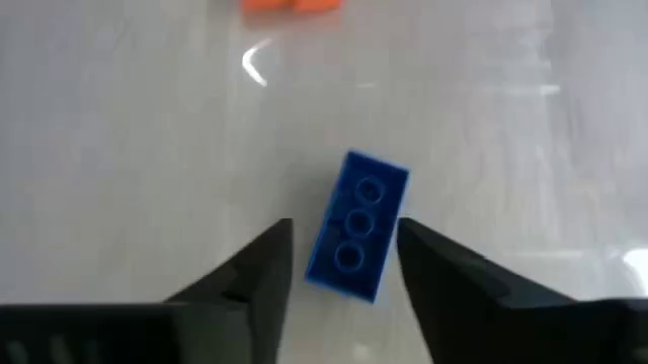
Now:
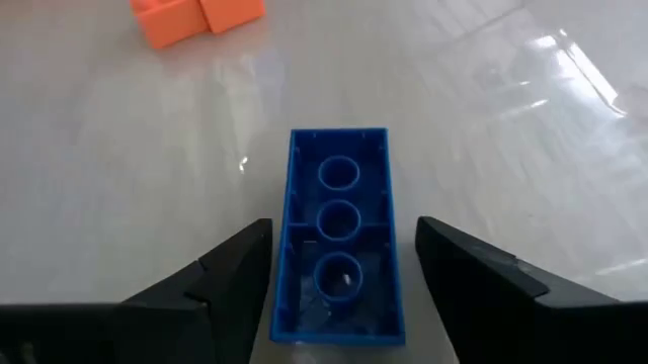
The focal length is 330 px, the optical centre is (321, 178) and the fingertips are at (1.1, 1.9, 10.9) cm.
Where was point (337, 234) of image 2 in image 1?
[356, 231]
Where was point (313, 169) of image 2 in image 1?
[354, 182]
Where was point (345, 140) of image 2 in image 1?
[381, 169]
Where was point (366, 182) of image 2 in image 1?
[383, 203]
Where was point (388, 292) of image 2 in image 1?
[373, 276]
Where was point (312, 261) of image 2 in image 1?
[337, 241]
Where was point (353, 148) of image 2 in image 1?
[384, 176]
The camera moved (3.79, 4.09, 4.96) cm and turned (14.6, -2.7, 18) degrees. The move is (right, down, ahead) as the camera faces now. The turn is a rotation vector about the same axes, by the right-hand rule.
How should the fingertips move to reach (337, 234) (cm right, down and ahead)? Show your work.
In image 1: (356, 231)
Lens distortion: small
Corrected for the turn = (356, 231) rotated by (-14.6, 2.7, -18) degrees = (405, 305)
Shift in y = 305 - 234 = 71 px
Pixels from centre = 305 - 178 = 127 px
Depth = (focal length * move down - pixels from centre * move ahead) / shift = (330 * 4.09 - 127 * 4.96) / 71 = (1349.7 - 629.92) / 71 = 719.78 / 71 = 10.1 cm
Right of the camera = (x - centre x) * depth / focal length = (337 - 321) * 10.1 / 330 = 0.5 cm
Down from the camera = (y - centre y) * depth / focal length = (234 - 178) * 10.1 / 330 = 1.7 cm
From the fingertips = (right, down, depth) - fingertips = (0.5, 1.7, 10.1) - (1.1, 1.9, 10.9) = (-0.6, -0.2, -0.8) cm
Between the fingers? yes
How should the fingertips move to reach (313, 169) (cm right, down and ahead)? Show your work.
In image 1: (354, 182)
Lens distortion: small
Corrected for the turn = (354, 182) rotated by (-14.6, 2.7, -18) degrees = (384, 254)
Shift in y = 254 - 169 = 85 px
Pixels from centre = 254 - 178 = 76 px
Depth = (focal length * move down - pixels from centre * move ahead) / shift = (330 * 4.09 - 76 * 4.96) / 85 = (1349.7 - 376.96) / 85 = 972.74 / 85 = 11.4 cm
Right of the camera = (x - centre x) * depth / focal length = (313 - 321) * 11.4 / 330 = -0.3 cm
Down from the camera = (y - centre y) * depth / focal length = (169 - 178) * 11.4 / 330 = -0.3 cm
From the fingertips = (right, down, depth) - fingertips = (-0.3, -0.3, 11.4) - (1.1, 1.9, 10.9) = (-1.4, -2.2, 0.5) cm
Between the fingers? no
